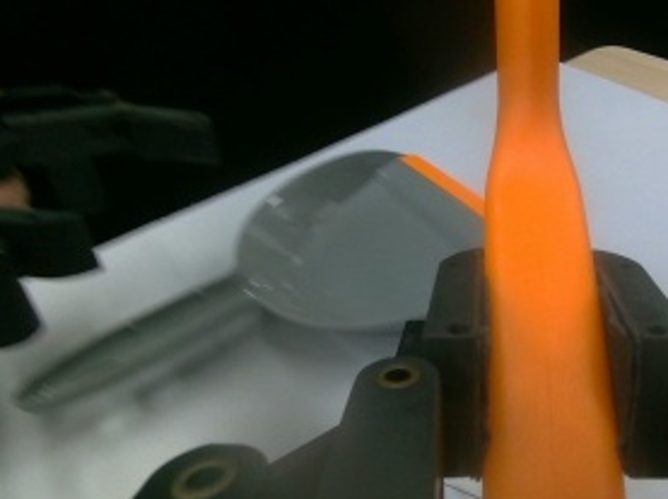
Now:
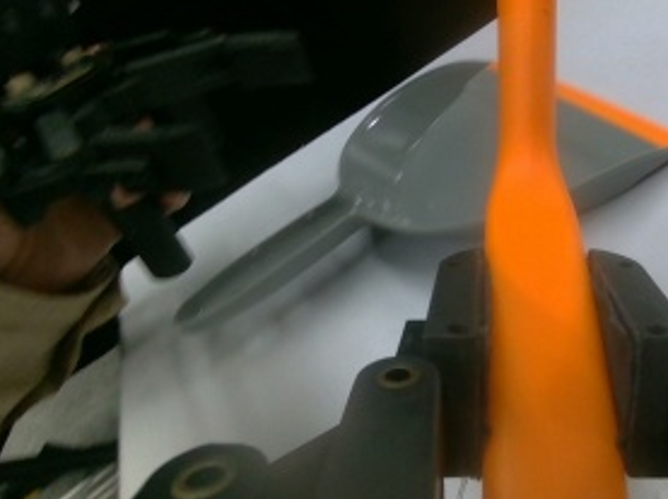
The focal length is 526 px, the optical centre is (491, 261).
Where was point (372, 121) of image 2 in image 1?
[276, 199]
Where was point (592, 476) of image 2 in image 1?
moved
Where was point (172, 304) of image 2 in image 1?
[7, 378]
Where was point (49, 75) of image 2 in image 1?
out of view
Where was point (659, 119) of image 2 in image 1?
hidden
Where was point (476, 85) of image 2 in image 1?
[386, 174]
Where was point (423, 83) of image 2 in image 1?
[332, 168]
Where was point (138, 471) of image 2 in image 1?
out of view
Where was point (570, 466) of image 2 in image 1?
moved
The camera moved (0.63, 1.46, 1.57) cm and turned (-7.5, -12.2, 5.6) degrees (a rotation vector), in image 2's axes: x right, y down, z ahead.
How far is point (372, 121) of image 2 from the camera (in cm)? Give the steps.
In image 1: (276, 199)
Lens distortion: small
Without the rotation = (276, 199) rotated by (7.5, 12.2, -5.6) degrees = (387, 149)
Shift in y = 149 - 121 = 28 px
Pixels from centre = 149 - 261 = -112 px
Depth = (focal length * move down - pixels from centre * move ahead) / shift = (526 * 1.46 - (-112) * 1.57) / 28 = (767.96 - (-175.84)) / 28 = 943.8 / 28 = 33.7 cm
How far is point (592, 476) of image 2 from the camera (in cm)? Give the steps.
In image 1: it moved, so can't triangulate
Estimated depth ~ 7.4 cm
